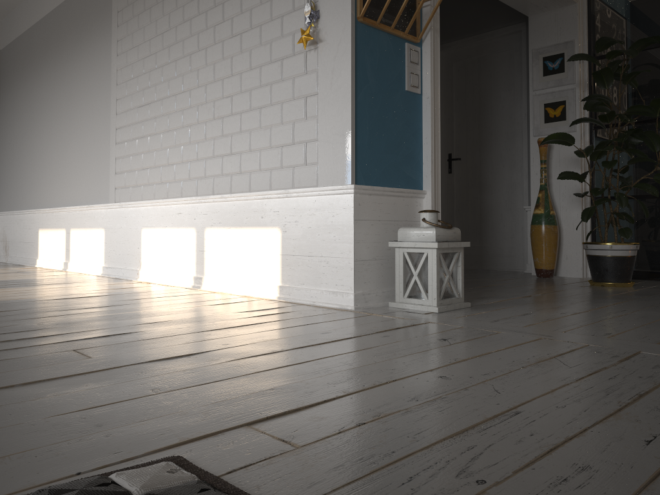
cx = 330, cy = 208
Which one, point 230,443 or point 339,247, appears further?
point 339,247

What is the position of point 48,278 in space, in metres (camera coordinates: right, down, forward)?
(-2.19, 0.55, 4.43)

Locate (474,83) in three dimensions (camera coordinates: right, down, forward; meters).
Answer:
(1.45, -1.25, 5.72)

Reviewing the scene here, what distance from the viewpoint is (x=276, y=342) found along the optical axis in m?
1.91

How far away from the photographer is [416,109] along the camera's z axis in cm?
311

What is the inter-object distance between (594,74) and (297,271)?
2.60m

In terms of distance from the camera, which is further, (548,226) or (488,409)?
(548,226)

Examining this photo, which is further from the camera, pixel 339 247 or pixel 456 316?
pixel 339 247

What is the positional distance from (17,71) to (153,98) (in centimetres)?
349

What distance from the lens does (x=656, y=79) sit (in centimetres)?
434

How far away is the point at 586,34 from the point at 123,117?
3.82 m

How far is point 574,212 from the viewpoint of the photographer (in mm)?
4606

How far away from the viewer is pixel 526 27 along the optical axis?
17.1 ft

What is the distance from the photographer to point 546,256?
176 inches

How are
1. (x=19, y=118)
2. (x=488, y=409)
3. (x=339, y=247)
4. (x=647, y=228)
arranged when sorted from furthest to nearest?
(x=19, y=118), (x=647, y=228), (x=339, y=247), (x=488, y=409)

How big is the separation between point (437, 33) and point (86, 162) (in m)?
3.39

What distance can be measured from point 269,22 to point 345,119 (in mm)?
867

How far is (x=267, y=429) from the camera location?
42.8 inches

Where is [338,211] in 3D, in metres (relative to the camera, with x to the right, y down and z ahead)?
(0.04, 0.02, 2.82)

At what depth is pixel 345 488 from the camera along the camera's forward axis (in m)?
0.84

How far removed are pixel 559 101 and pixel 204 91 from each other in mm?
2898

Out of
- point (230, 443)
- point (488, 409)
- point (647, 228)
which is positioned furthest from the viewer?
point (647, 228)

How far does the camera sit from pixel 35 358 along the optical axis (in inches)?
66.1
